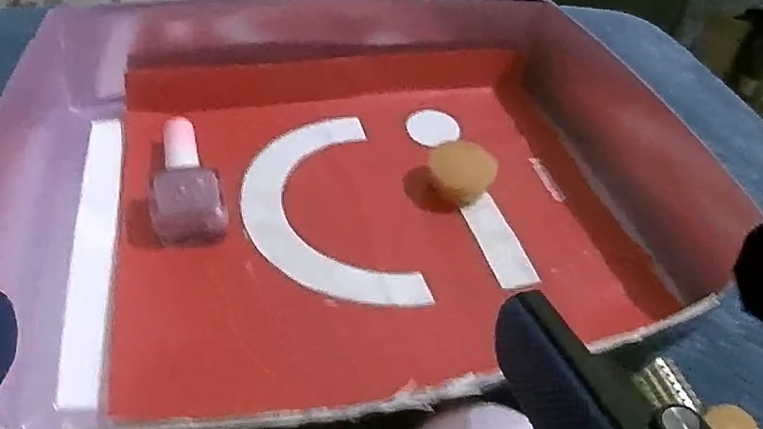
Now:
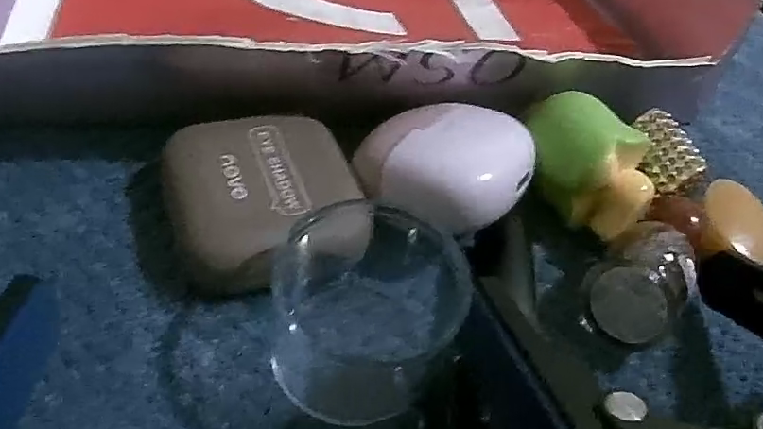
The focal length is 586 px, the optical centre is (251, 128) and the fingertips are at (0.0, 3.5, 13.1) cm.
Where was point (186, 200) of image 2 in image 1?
out of view
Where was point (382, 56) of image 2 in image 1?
[413, 404]
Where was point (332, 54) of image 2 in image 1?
[370, 412]
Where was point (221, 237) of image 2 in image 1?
out of view
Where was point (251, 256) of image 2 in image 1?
out of view
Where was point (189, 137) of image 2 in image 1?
out of view
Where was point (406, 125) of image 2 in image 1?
out of view
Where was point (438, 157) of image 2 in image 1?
out of view
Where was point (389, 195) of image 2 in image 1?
out of view
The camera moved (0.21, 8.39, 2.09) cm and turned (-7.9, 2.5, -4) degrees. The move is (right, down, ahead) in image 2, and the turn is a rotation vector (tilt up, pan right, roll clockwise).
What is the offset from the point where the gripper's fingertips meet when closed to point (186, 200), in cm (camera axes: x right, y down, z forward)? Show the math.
Same point in image 1: out of view, so can't triangulate
Depth by eye ~ 14.0 cm
Right of the camera = (x - centre x) * depth / focal length = (186 - 251) * 14.0 / 586 = -1.6 cm
Down from the camera = (y - centre y) * depth / focal length = (200 - 128) * 14.0 / 586 = 1.7 cm
From the fingertips = (right, down, depth) - fingertips = (-1.6, 1.7, 14.0) - (0.0, 3.5, 13.1) = (-1.6, -1.8, 0.9) cm
Would closing now pinch that exact spot? maybe
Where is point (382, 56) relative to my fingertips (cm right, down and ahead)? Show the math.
Same point in image 1: (413, 404)
Lens distortion: too large to triangulate
Depth by eye ~ 15.0 cm
Right of the camera = (x - centre x) * depth / focal length = (382 - 251) * 15.0 / 586 = 3.4 cm
Down from the camera = (y - centre y) * depth / focal length = (56 - 128) * 15.0 / 586 = -1.8 cm
From the fingertips = (right, down, depth) - fingertips = (3.4, -1.8, 15.0) - (0.0, 3.5, 13.1) = (3.4, -5.3, 1.9) cm
Would closing now pinch that exact spot? no
